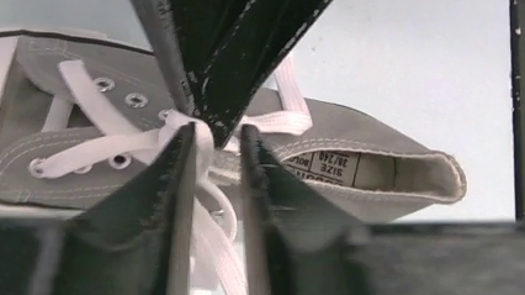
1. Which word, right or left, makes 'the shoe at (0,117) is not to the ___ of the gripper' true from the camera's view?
right
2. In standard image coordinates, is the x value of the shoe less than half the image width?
yes
